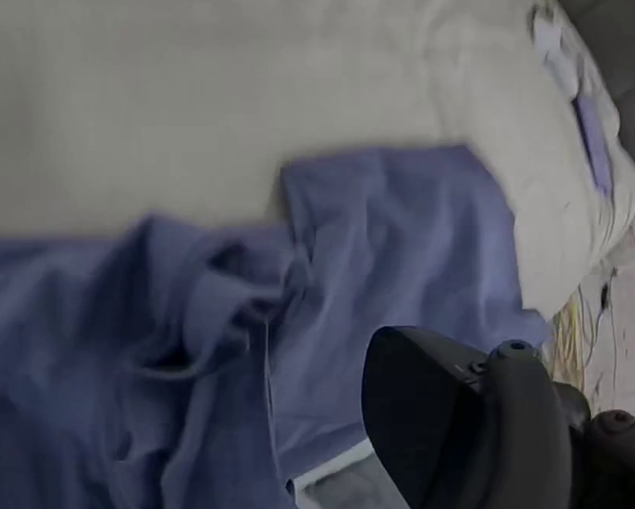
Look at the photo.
How far are the spot at column 148, row 411 and the spot at column 75, row 366 from each other? I need it in cm. Round it.
3

Report the depth value at the spot at column 464, row 123. I need it in cm. Round it.
34

How far back from the lens is the spot at column 408, row 279? I need it in cm. Round it.
24

Say the depth of the spot at column 148, row 411. I need it in cm. Round it.
15

Quick one: how much further out is the spot at column 505, row 105 than the spot at column 330, row 208? I need it in cm. Round it.
19

What is the depth value of the spot at column 75, row 366? I need it in cm. Round it.
14

